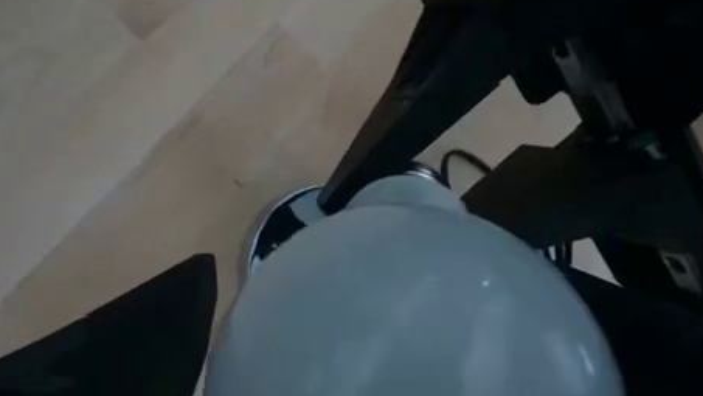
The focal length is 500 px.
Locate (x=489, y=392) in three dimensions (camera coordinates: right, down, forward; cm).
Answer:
(1.7, 2.5, 6.5)

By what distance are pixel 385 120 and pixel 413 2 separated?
0.823ft

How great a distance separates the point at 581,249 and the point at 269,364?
0.368 metres

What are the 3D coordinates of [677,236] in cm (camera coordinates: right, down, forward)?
(8.3, 1.0, 13.4)

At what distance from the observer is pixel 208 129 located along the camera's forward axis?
0.268 m

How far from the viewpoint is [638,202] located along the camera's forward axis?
130mm

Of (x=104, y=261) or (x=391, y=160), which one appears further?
(x=104, y=261)

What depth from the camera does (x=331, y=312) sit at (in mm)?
68

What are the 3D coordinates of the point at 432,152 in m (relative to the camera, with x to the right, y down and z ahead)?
(0.053, -0.030, 0.338)

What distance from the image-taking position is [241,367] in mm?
70

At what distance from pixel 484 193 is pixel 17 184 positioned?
0.205 metres

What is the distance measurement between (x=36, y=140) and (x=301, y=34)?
158mm

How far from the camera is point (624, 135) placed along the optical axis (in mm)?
139

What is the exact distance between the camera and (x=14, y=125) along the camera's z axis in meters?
0.225

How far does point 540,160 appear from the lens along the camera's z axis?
15.4 cm

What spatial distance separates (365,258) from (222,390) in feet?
0.091

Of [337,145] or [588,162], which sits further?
[337,145]

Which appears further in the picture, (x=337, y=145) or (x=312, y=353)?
(x=337, y=145)

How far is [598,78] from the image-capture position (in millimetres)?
135

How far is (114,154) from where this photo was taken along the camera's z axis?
0.244 meters

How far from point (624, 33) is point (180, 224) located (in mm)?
206

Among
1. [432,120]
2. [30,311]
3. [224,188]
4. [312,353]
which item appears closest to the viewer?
[312,353]

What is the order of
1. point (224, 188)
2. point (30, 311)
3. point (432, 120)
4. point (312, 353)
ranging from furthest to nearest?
point (224, 188) > point (30, 311) > point (432, 120) > point (312, 353)
